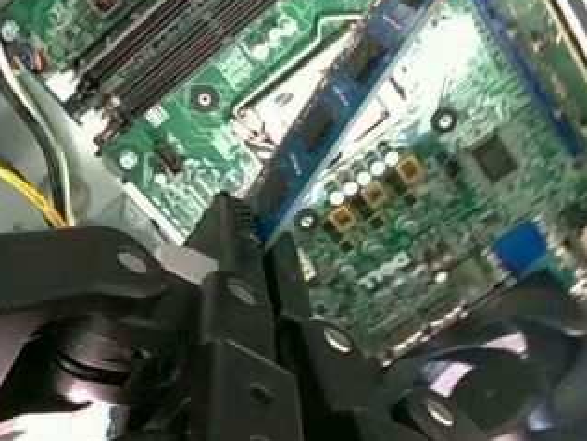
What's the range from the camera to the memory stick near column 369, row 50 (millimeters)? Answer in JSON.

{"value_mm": 163}

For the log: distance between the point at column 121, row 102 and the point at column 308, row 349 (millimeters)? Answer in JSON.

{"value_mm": 214}

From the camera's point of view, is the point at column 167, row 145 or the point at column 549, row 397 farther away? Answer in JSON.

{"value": "point at column 167, row 145"}

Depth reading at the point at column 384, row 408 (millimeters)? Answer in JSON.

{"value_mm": 116}

